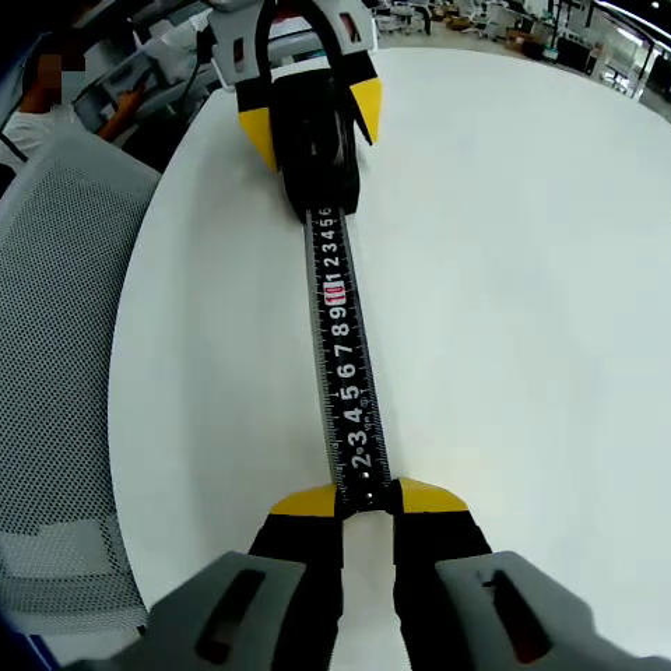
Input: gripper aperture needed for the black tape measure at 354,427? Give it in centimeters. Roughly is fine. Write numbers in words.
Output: Two centimetres
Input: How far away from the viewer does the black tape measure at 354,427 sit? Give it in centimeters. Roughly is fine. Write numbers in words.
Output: Twelve centimetres
